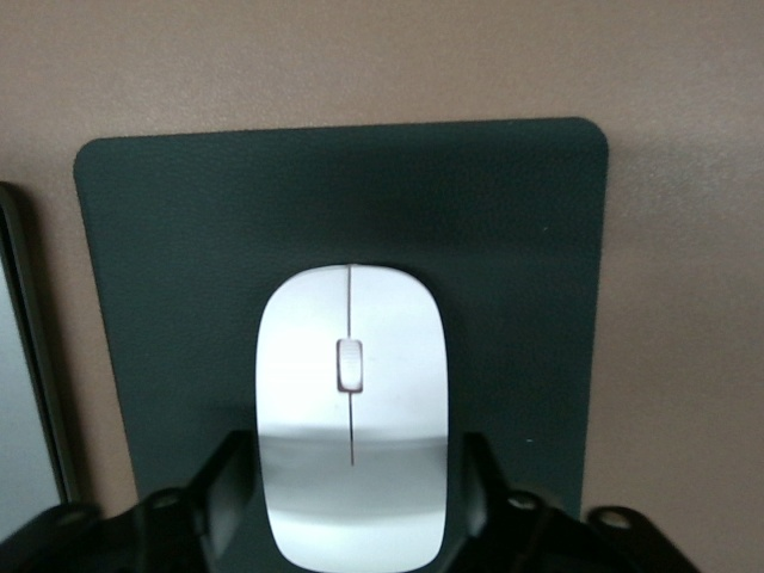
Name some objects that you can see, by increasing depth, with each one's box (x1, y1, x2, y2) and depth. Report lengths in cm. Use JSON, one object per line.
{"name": "white computer mouse", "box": [255, 265, 449, 573], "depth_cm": 13.4}
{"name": "dark green mouse pad", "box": [74, 118, 608, 571], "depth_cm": 14.5}

